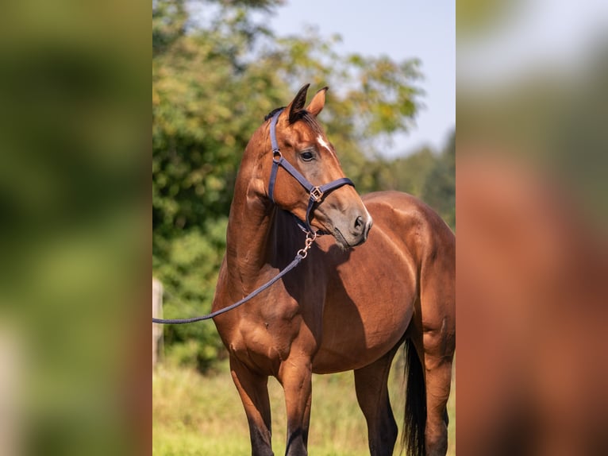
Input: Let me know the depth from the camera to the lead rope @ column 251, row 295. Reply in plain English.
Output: The camera sees the lead rope @ column 251, row 295 at a depth of 4512 mm.
